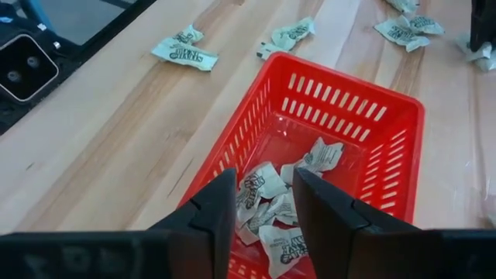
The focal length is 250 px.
<question>What lateral correction lines the TCP up with the red tray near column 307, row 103?</question>
<answer>3.9 cm to the right</answer>
<question>How far in front of the tool tip does the red tray sit along the approach axis, ignoring sideways offset?</question>
<answer>10.9 cm</answer>
